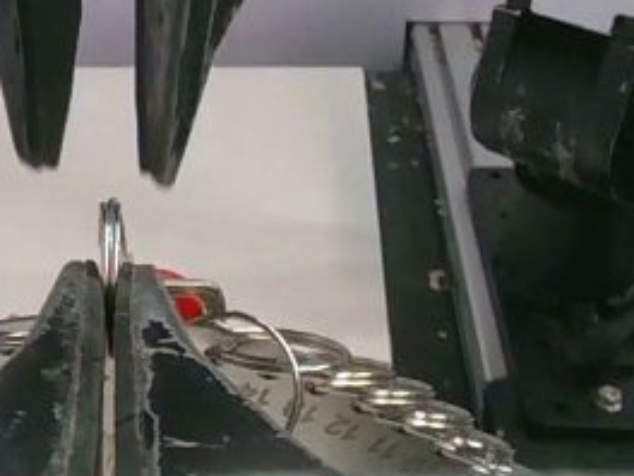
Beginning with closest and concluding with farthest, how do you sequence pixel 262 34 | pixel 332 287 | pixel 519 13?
1. pixel 519 13
2. pixel 332 287
3. pixel 262 34

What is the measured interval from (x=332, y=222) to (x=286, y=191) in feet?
0.135

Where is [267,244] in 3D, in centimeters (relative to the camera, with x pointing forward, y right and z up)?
(56.7, -2.8, -0.3)

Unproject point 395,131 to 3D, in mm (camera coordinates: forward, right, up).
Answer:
(678, 47, 69)

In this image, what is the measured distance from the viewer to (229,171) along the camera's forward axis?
2.062 ft

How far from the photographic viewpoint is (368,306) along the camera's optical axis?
527mm

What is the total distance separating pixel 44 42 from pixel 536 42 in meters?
0.297

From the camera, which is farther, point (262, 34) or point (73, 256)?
point (262, 34)

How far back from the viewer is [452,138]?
2.130 feet

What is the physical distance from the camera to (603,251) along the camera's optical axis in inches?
19.08

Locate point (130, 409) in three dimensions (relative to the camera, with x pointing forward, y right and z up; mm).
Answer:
(92, -17, -15)

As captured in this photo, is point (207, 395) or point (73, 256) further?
point (73, 256)

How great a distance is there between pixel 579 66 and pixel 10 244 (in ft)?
1.013

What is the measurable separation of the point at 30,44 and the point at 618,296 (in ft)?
1.253

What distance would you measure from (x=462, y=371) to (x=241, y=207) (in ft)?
0.537

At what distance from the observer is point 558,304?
1.643 ft

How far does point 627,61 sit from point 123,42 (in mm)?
457

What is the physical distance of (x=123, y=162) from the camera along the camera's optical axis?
2.074 feet

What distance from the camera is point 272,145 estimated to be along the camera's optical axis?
65.5cm

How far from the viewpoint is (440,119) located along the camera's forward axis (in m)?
0.669

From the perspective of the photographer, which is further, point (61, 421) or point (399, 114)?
point (399, 114)

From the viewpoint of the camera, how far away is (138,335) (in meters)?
0.112

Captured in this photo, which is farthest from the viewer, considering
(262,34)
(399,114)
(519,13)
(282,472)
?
(262,34)
